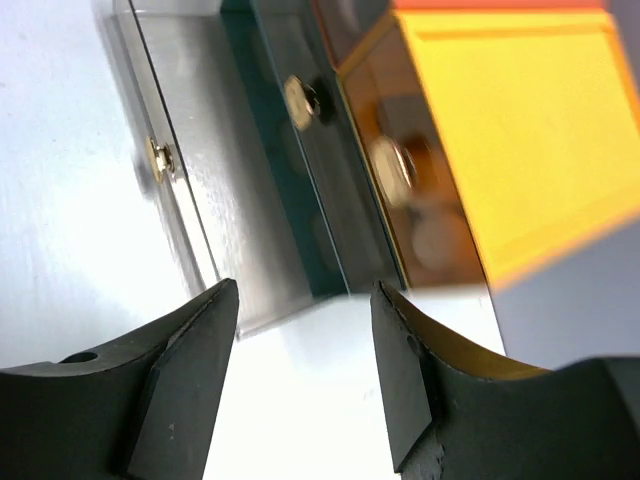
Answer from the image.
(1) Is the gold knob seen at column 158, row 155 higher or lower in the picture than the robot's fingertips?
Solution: higher
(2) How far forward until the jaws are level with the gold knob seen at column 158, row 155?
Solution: 7 inches
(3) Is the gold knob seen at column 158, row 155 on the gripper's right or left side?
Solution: left
